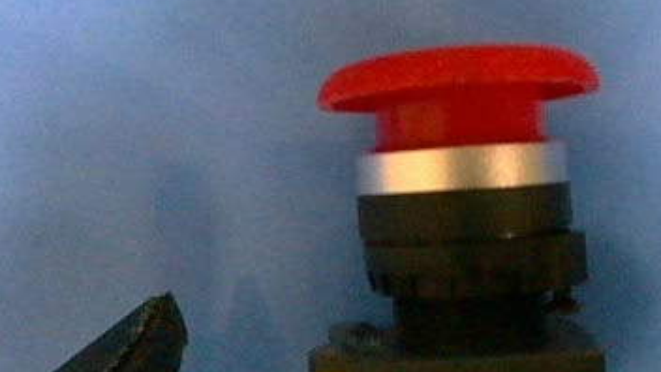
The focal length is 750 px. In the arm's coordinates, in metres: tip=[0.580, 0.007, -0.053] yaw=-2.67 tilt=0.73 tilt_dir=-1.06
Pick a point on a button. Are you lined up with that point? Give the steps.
Button: pixel (461, 156)
Where the gripper would land, going straight down: (470, 303)
Offset right in the picture ≈ -0.002 m
Offset up in the picture ≈ 0.018 m
Picture right, in the arm's axes = (cos(yaw), sin(yaw)) = (cos(-2.67), sin(-2.67)) = (-0.891, -0.454)
Picture up, in the arm's axes = (-sin(yaw), cos(yaw)) = (0.454, -0.891)
Move = offset right * picture right + offset up * picture up = -0.002 * (-0.891, -0.454) + 0.018 * (0.454, -0.891) = (0.010, -0.015) m
New position = tip + move = (0.580, 0.007) + (0.010, -0.015) = (0.590, -0.008) m
Length of the move = sqrt(0.010^2 + (-0.015)^2) = 0.018 m
Lined up (within 0.02 m)? 0.018 < 0.02, so yes
